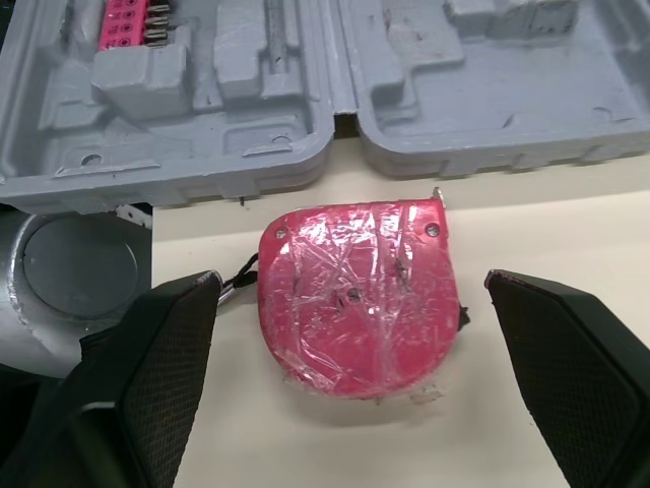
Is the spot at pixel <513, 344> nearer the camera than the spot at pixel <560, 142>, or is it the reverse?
spot at pixel <513, 344>
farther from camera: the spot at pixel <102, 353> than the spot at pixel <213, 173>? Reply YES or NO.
NO
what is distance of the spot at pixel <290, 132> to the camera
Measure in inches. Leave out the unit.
5.6
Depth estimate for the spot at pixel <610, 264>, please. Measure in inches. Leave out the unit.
5.0
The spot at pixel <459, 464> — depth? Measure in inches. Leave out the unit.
4.2
